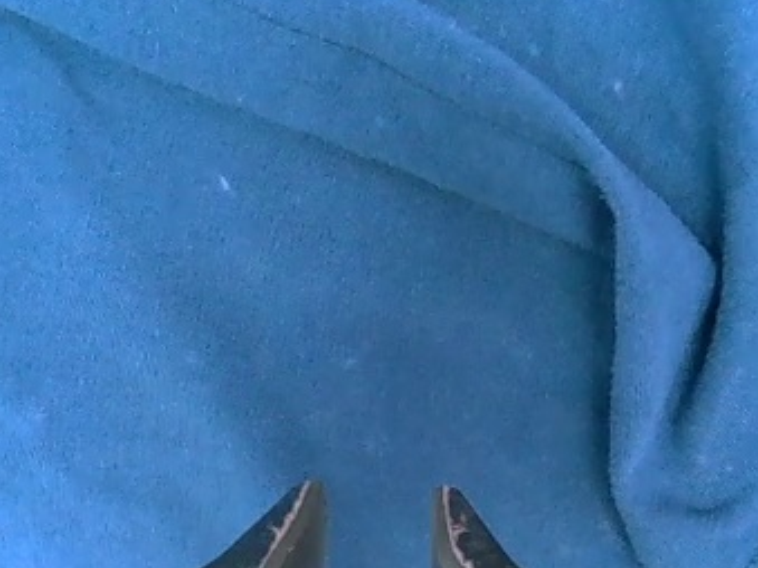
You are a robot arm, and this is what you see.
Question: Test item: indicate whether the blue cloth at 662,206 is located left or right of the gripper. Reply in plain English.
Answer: For alignment with the blue cloth at 662,206, the direction of travel is right.

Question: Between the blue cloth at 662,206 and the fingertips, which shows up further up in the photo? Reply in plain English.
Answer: The blue cloth at 662,206 is further up in the photo.

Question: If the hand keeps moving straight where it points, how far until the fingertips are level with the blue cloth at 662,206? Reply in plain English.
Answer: Looking down the gripper's axis, the fingertips are behind the blue cloth at 662,206 by 5 cm.

